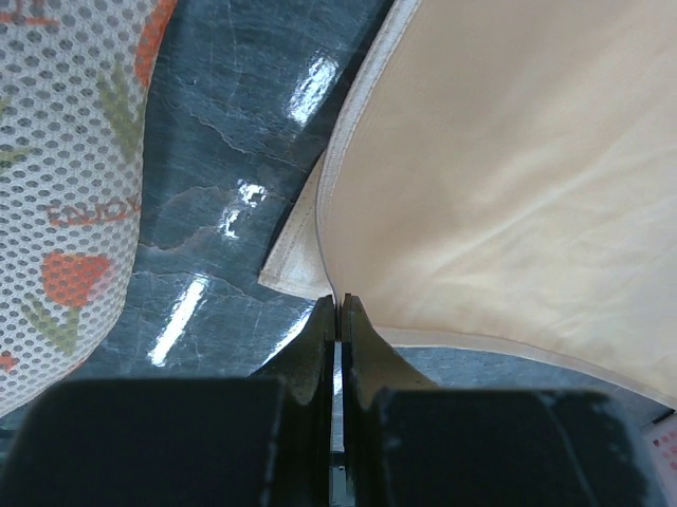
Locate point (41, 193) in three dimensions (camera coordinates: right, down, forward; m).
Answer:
(-0.073, -0.015, 0.098)

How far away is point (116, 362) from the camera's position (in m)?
0.197

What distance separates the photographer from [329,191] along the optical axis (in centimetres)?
16.8

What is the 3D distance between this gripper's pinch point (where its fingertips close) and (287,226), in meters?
0.045

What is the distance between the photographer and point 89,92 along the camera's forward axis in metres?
0.091

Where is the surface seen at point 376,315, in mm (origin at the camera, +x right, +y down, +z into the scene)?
(17, 32, 222)

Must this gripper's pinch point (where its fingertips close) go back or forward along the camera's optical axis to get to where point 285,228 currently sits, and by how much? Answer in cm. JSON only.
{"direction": "forward", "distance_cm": 2.5}

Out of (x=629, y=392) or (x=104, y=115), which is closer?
(x=104, y=115)

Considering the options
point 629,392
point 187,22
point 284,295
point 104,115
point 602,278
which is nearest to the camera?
point 104,115

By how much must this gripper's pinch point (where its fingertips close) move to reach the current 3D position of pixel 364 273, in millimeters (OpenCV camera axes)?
(11, -10, 52)

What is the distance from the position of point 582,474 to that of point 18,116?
0.111m

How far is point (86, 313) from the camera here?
12.4 centimetres

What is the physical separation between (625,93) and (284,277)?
0.561ft

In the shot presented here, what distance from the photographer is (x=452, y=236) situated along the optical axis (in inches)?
7.90

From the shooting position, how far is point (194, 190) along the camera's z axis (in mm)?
152

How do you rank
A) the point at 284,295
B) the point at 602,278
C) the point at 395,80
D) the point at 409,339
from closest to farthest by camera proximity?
1. the point at 395,80
2. the point at 284,295
3. the point at 409,339
4. the point at 602,278

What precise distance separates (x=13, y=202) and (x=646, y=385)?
0.512 m

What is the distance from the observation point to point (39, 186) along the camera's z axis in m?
0.097

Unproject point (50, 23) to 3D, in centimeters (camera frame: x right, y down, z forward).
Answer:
(-5.7, -4.5, 8.0)

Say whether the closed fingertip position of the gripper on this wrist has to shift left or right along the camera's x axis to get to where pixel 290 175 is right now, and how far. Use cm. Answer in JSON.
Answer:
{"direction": "left", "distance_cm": 1.9}

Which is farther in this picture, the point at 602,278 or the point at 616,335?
the point at 616,335

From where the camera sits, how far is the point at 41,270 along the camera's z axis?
0.369ft

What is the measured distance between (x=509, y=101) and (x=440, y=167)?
37 mm

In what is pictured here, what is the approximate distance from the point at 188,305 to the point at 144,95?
10.7 cm

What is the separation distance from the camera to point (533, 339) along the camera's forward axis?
0.947 ft

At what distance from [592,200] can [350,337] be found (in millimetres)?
177

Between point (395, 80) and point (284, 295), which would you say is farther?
point (284, 295)
